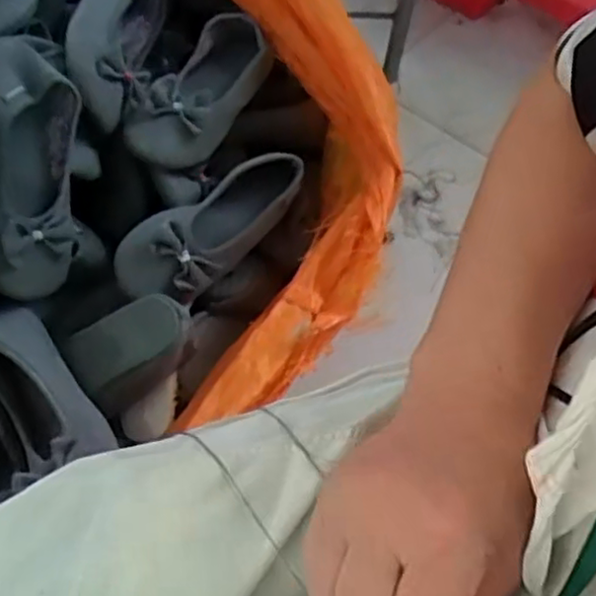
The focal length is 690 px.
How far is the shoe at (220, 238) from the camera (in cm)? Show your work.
Opposite edges: (126, 294), (299, 157)
Real span across the line of sight ≈ 23.3 cm
Apparent span = sqrt((299 - 126)^2 + (294 - 157)^2) = 221 px
Distance from the camera = focal length * real span / apparent span = 690 * 23.3 / 221 = 72.7 cm
